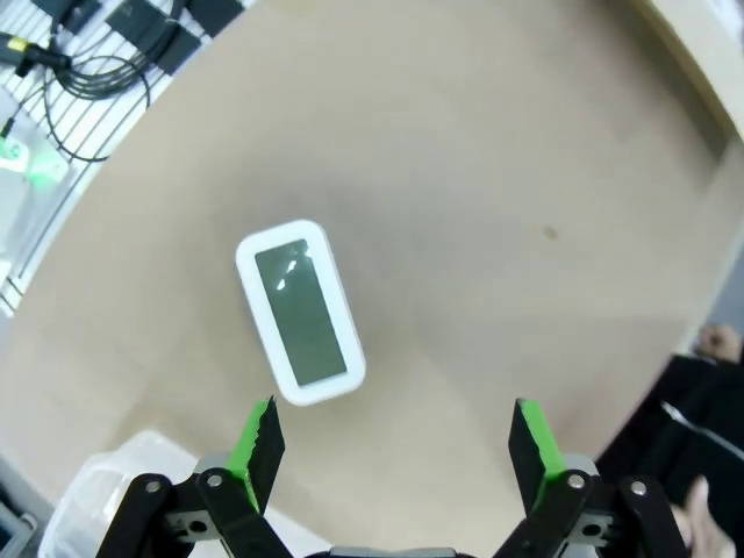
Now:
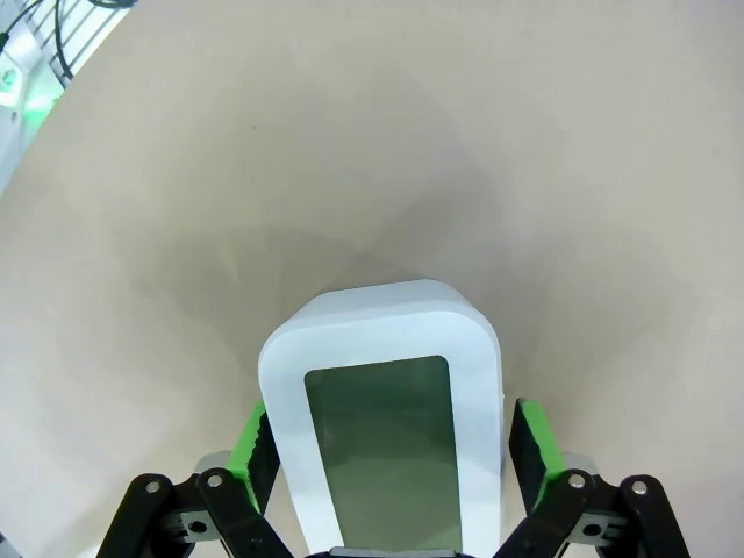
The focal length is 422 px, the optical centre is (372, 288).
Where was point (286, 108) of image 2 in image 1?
[230, 160]
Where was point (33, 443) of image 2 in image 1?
[86, 376]
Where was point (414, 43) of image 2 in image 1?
[281, 124]
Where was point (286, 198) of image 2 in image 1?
[235, 199]
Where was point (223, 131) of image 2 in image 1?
[203, 173]
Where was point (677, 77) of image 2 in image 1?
[410, 110]
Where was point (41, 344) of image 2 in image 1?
[100, 300]
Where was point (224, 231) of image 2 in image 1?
[209, 218]
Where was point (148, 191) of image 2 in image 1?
[168, 204]
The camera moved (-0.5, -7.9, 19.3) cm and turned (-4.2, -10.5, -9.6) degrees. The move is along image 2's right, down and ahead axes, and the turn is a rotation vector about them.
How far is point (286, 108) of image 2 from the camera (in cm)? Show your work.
In image 1: (230, 160)
Lens distortion: too large to triangulate
Estimated depth ≈ 14.2 cm
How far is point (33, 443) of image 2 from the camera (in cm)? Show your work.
In image 1: (86, 376)
Lens distortion: too large to triangulate
Estimated depth ≈ 18.6 cm
